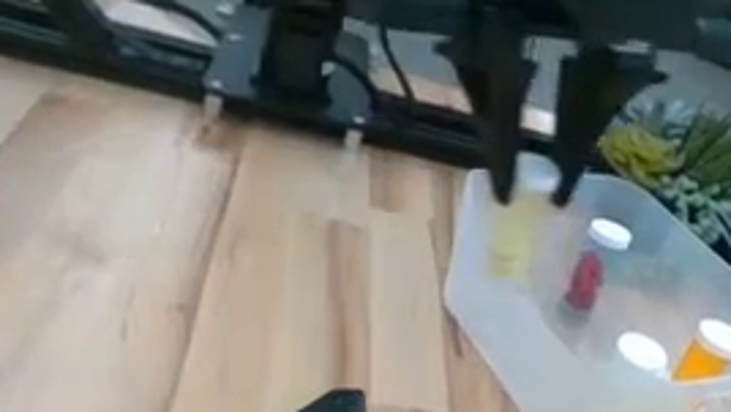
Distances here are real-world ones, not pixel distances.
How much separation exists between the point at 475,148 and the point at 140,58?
26.3cm

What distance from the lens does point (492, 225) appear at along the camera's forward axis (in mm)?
508

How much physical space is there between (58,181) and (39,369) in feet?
0.551

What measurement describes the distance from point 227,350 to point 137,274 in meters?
0.074

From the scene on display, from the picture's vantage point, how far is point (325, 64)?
70.7 cm

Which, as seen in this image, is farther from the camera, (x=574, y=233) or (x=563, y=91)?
(x=574, y=233)

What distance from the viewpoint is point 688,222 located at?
2.089 feet

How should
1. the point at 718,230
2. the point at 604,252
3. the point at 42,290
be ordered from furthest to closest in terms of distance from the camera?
1. the point at 718,230
2. the point at 604,252
3. the point at 42,290

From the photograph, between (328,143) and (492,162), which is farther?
(328,143)

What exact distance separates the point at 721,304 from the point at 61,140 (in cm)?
42.2

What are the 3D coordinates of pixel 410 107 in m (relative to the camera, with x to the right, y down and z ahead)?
(0.041, -0.081, 0.752)

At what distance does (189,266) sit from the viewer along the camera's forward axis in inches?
20.05

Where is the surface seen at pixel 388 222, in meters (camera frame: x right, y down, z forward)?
(0.018, 0.012, 0.610)

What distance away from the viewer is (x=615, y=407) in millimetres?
403

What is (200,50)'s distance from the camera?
73.9 centimetres

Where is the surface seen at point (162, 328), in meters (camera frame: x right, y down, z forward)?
(-0.099, 0.062, 0.456)

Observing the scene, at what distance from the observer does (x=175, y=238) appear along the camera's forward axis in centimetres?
53.0

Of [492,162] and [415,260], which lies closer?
[492,162]

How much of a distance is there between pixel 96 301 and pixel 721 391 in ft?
1.028

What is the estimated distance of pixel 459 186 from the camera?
2.254 ft

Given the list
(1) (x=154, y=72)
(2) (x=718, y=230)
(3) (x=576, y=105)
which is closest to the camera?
(3) (x=576, y=105)

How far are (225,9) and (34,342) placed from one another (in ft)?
1.570

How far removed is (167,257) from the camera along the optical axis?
51.2 cm
